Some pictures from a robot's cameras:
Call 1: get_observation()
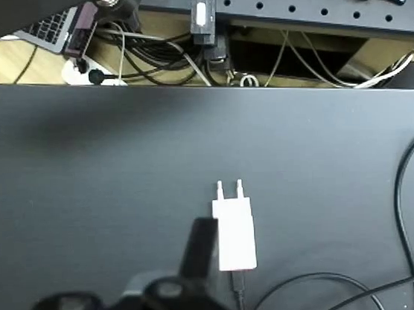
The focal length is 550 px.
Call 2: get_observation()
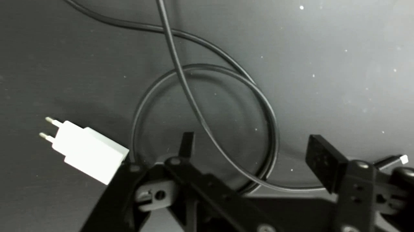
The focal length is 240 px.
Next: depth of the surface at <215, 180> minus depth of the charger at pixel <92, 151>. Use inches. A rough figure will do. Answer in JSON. {"result_in": -6}
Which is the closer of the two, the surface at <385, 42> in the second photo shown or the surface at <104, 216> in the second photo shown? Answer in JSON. {"result": "surface at <104, 216> in the second photo shown"}
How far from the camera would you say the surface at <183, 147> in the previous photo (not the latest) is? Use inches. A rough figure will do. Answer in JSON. {"result_in": 21}
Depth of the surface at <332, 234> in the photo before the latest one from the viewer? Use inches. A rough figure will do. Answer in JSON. {"result_in": 21}
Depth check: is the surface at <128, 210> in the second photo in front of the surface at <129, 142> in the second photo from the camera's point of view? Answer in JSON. {"result": true}
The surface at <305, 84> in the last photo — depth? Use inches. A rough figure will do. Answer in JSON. {"result_in": 9}
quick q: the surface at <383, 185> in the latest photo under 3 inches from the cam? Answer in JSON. {"result": false}
